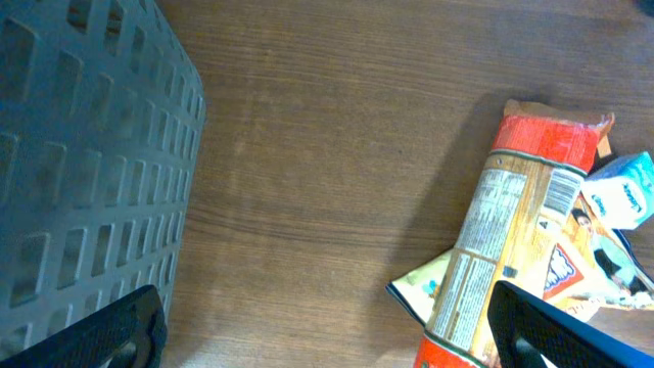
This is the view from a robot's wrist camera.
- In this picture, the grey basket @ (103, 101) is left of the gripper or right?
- left
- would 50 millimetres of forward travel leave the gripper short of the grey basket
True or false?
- true
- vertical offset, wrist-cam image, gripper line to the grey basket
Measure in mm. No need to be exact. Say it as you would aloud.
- up by thirty-seven millimetres
